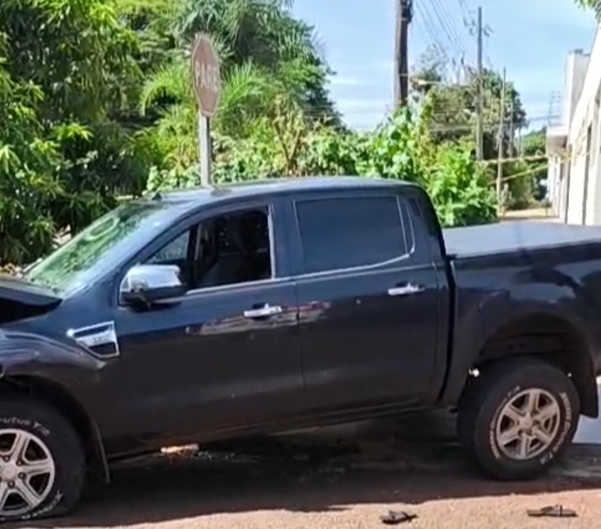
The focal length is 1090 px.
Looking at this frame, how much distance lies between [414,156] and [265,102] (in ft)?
15.0

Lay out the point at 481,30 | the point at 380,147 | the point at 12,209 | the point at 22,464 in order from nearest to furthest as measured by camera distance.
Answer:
1. the point at 22,464
2. the point at 12,209
3. the point at 380,147
4. the point at 481,30

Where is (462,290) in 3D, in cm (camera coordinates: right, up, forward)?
(98, -16, 663)

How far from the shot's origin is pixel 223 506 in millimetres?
6193

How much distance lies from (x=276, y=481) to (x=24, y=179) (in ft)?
9.16

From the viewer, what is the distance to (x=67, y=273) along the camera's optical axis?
6.42 meters

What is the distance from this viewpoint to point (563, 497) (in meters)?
6.40

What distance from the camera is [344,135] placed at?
41.2ft

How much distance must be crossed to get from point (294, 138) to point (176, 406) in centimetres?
654

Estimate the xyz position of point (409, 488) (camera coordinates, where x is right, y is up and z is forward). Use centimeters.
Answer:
(66, -135, 658)

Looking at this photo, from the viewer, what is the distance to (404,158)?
1181cm

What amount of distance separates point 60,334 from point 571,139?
78.4ft

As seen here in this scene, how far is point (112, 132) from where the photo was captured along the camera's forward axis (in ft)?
29.0

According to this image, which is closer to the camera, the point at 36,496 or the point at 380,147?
the point at 36,496

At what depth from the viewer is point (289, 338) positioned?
628 centimetres

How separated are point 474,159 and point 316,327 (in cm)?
656

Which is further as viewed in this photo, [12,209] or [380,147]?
[380,147]

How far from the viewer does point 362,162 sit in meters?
11.9

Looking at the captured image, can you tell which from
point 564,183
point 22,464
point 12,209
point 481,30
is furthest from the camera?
point 481,30

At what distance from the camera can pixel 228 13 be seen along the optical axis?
20.5 meters

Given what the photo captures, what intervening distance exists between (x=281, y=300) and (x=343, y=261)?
1.66ft

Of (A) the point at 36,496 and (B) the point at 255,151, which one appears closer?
(A) the point at 36,496

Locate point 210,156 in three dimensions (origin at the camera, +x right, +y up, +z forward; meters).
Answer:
(-0.70, 0.84, 8.47)
